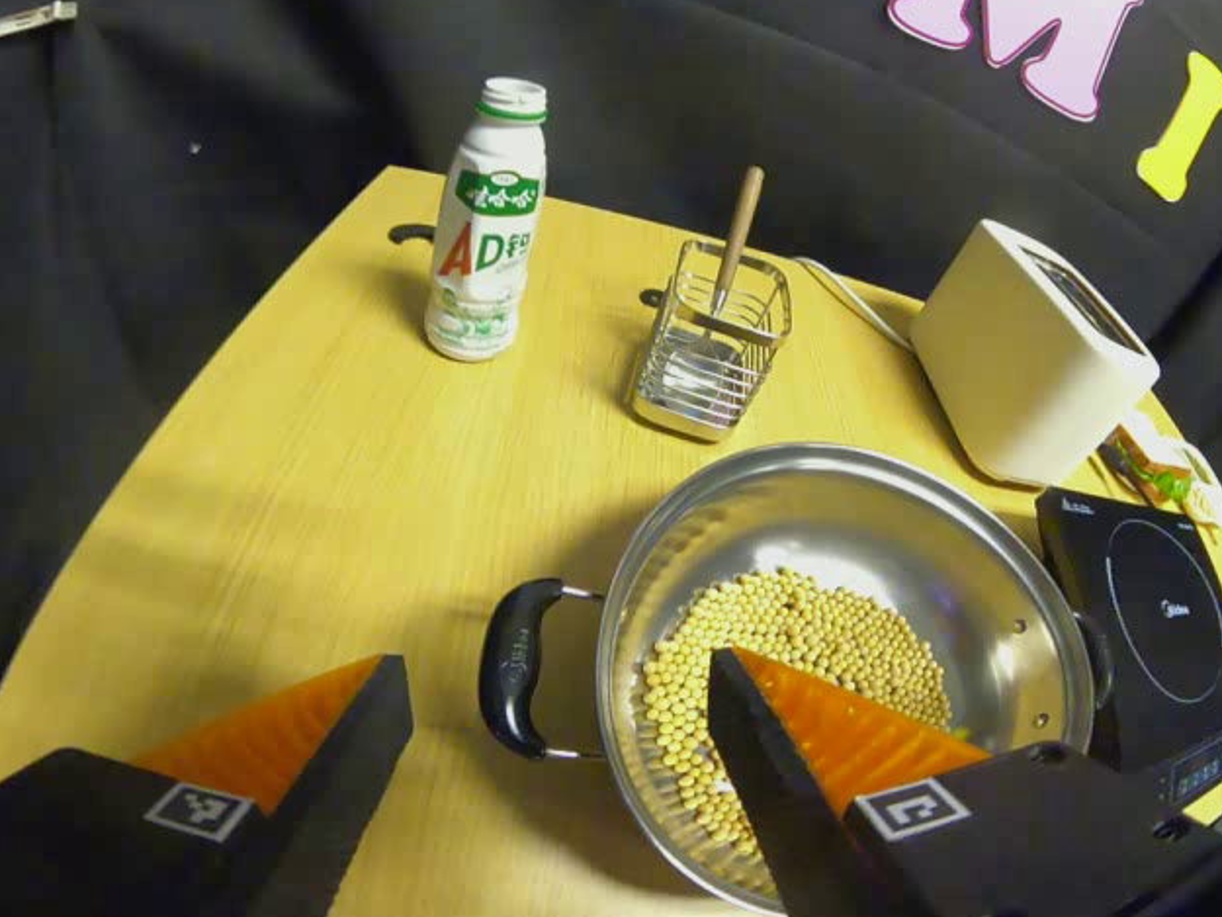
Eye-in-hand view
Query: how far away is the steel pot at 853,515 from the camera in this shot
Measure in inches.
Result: 12.2 in
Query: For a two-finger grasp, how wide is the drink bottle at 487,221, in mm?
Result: 58 mm
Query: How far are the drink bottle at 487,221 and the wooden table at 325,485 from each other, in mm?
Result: 189 mm
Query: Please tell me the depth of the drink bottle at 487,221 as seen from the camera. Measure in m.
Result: 0.348 m
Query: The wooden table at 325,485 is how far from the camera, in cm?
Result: 30.5 cm
